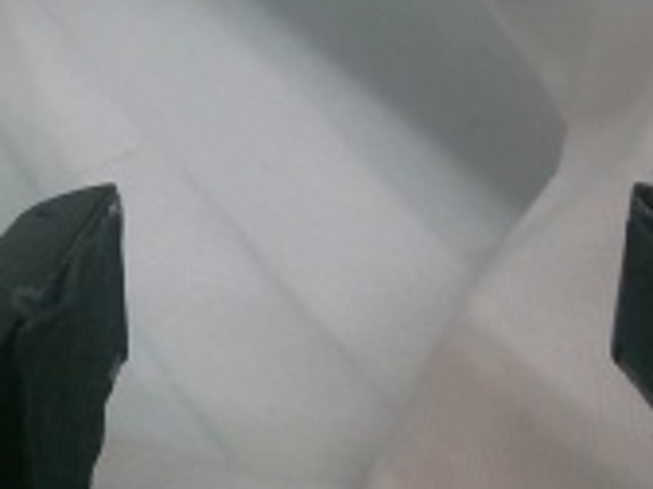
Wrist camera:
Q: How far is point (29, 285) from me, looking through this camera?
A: That's 7.7 centimeters.
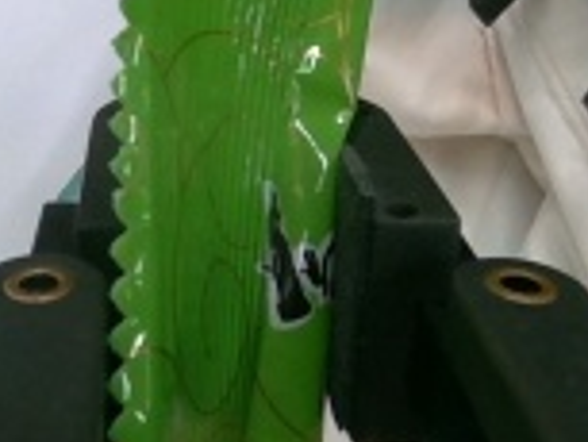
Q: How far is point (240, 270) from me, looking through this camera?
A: That's 8.9 centimeters.
